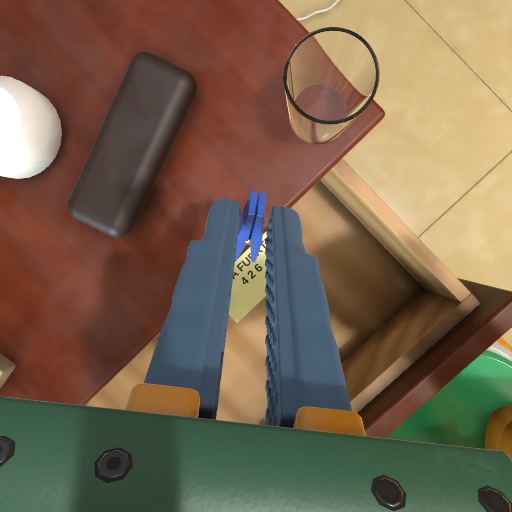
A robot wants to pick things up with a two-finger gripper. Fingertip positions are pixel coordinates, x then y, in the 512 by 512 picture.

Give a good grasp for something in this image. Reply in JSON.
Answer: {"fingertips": [[94, 128], [179, 170]]}

